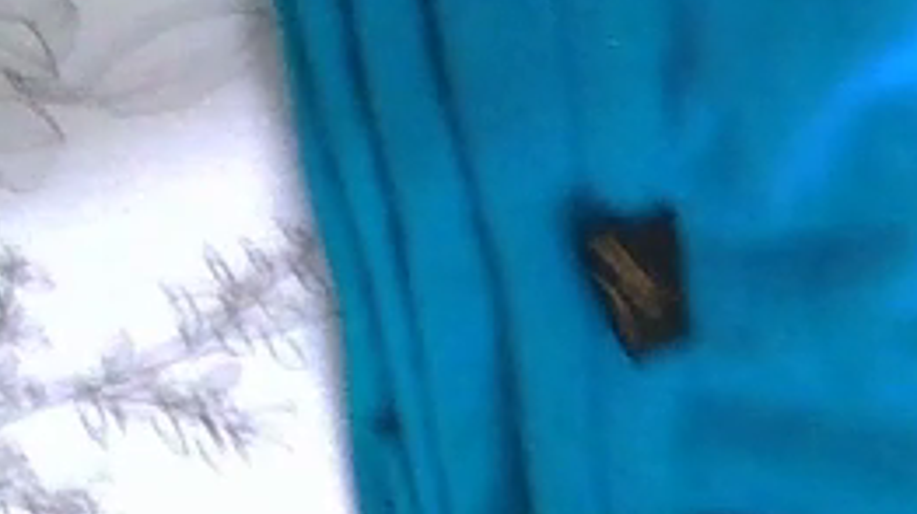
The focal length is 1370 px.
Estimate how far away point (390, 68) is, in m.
0.146
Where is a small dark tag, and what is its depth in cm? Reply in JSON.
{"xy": [624, 277], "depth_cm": 15.7}
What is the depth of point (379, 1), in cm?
14.5
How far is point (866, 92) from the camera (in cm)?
16.0
